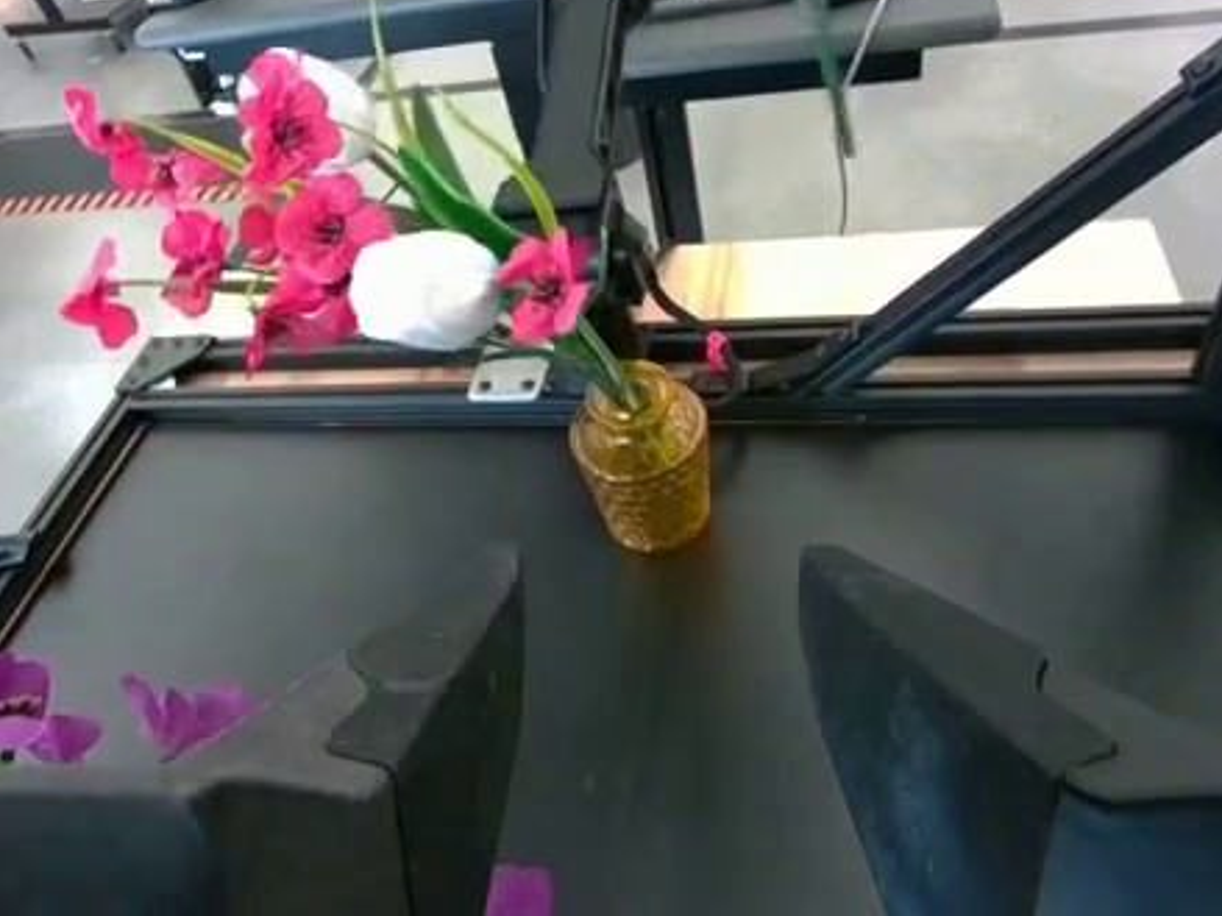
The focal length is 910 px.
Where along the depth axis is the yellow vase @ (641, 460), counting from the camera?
46.2 centimeters from the camera.
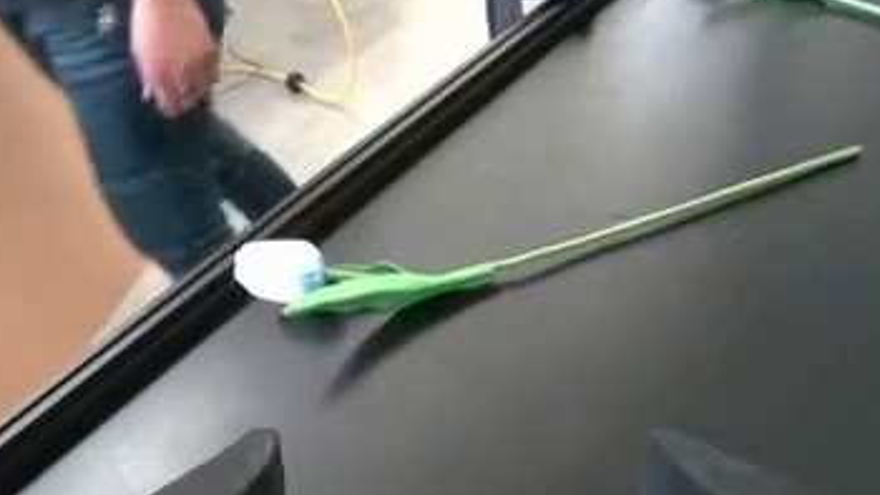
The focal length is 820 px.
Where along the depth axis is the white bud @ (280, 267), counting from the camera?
42.7 centimeters from the camera.
